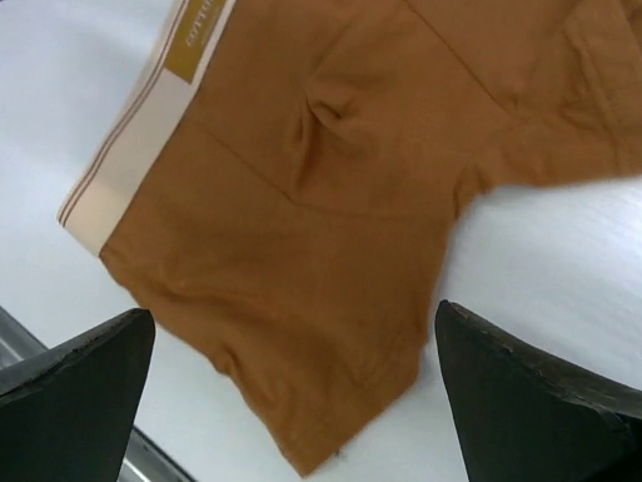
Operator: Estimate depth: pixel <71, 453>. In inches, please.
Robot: 3.8
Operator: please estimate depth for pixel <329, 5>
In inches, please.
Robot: 8.7
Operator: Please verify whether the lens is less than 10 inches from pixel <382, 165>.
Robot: yes
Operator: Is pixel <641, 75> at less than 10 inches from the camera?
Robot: yes
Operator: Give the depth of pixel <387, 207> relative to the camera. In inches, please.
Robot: 8.3
